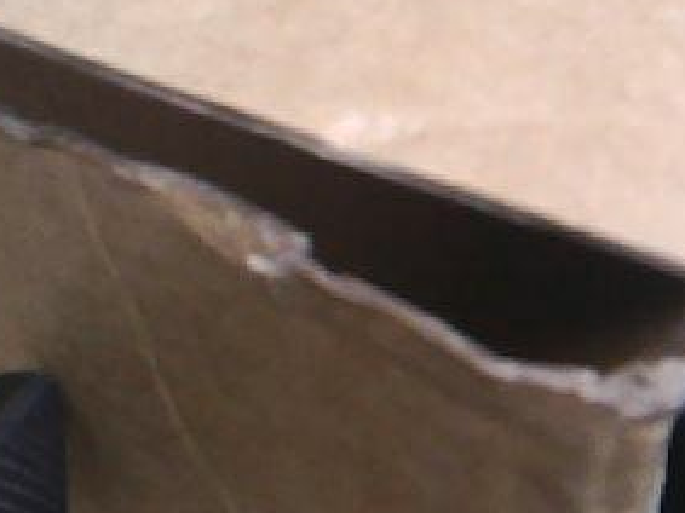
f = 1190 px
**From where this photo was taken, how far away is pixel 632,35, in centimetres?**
roughly 10.1 centimetres

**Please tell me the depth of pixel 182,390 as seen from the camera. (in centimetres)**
roughly 11.5 centimetres

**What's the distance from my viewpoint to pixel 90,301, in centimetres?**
roughly 11.6 centimetres

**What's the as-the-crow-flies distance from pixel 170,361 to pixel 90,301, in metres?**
roughly 0.010 metres

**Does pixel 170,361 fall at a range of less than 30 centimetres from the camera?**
yes

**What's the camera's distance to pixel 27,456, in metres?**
roughly 0.110 metres

